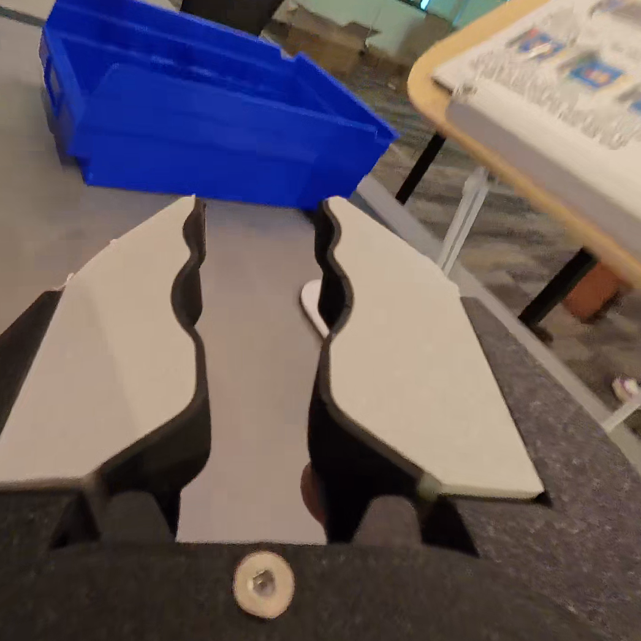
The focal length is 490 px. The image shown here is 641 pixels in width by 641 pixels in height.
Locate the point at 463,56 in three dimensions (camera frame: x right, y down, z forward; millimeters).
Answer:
(97, -185, 333)

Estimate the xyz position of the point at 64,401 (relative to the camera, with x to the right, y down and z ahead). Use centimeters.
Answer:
(-3.8, 1.1, 7.0)

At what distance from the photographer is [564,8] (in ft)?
1.094

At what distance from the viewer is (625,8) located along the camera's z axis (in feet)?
1.051

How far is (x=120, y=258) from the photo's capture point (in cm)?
9.6

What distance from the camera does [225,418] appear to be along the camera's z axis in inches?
10.72

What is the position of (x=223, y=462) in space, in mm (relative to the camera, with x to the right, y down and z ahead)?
(-51, 68, 254)

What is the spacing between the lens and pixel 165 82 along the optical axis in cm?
30.9

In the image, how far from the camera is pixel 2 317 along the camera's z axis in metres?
0.243

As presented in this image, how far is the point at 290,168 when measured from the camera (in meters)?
0.433

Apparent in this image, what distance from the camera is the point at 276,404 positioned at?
297mm

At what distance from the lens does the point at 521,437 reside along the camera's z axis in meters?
0.075
